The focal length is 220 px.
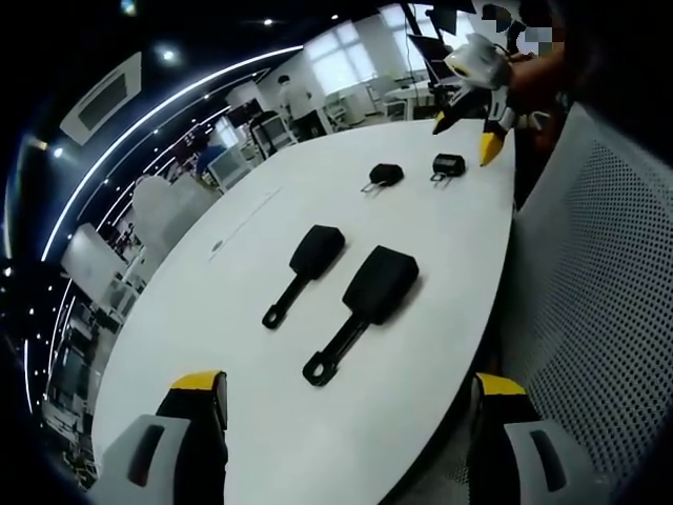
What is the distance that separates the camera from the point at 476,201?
25.7 cm

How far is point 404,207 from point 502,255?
15.3cm

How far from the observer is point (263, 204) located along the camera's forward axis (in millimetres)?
509

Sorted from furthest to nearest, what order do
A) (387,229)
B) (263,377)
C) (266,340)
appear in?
1. (387,229)
2. (266,340)
3. (263,377)

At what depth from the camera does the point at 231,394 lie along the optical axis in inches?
8.14

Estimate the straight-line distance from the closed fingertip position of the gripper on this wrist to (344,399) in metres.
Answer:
0.08

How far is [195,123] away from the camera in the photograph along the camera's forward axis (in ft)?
10.79

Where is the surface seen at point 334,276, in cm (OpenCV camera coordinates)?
(-1.4, 0.9, 26.6)

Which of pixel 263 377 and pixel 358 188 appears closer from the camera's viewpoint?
pixel 263 377

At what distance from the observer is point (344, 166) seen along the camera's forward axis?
475mm

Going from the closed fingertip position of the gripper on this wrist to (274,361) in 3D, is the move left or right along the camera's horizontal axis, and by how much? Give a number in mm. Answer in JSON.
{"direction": "left", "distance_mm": 81}

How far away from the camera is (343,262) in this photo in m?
0.28

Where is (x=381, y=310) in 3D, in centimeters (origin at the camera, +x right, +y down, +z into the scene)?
(3.2, 3.9, 20.0)

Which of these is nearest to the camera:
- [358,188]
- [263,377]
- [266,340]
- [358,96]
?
[263,377]

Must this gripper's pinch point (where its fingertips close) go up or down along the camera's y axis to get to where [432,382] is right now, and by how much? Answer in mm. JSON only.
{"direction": "down", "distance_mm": 32}

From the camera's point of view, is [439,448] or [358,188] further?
[358,188]

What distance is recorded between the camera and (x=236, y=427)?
0.18 meters

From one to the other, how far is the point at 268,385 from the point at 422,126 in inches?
26.86

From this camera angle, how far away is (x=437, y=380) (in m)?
0.15

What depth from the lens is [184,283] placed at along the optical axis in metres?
0.43

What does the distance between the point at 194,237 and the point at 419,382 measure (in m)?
0.76

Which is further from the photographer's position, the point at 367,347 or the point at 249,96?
the point at 249,96

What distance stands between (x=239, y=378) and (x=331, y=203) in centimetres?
31.0

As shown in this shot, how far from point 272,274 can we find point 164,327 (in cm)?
31.7

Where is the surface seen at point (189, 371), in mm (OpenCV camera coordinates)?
(-238, 157, 250)

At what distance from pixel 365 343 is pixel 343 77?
15.797 feet

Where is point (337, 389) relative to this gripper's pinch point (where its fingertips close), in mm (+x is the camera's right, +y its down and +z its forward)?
(-12, 49, 62)
